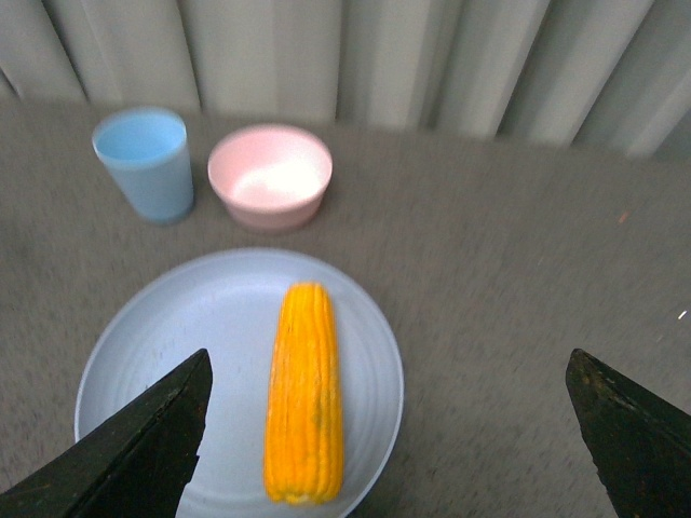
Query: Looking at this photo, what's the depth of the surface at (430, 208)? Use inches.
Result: 18.3 in
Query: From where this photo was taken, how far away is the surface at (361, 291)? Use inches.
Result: 13.9 in
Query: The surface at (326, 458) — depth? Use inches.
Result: 10.0 in
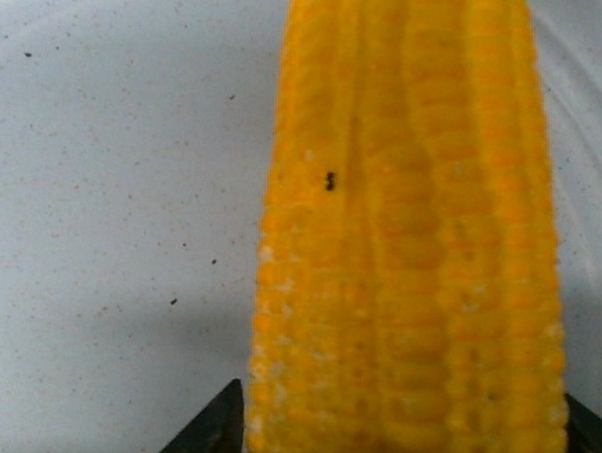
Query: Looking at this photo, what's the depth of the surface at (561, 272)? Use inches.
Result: 4.3 in
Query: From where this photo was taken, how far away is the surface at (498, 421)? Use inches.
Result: 2.6 in
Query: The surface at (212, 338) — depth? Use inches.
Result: 4.4 in
